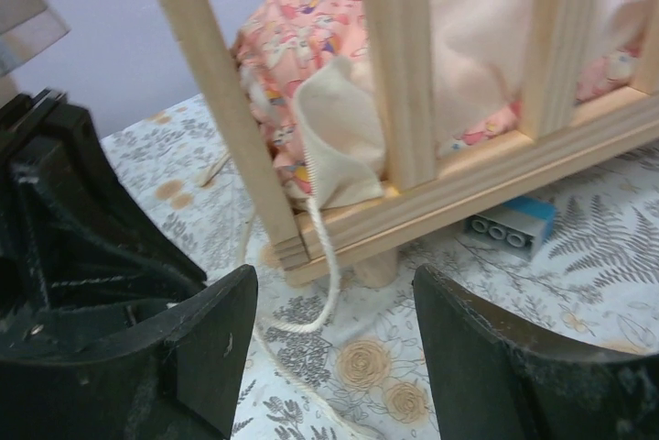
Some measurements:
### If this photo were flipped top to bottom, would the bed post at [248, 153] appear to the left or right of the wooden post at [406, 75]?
left

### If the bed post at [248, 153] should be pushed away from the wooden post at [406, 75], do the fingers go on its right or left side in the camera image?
right

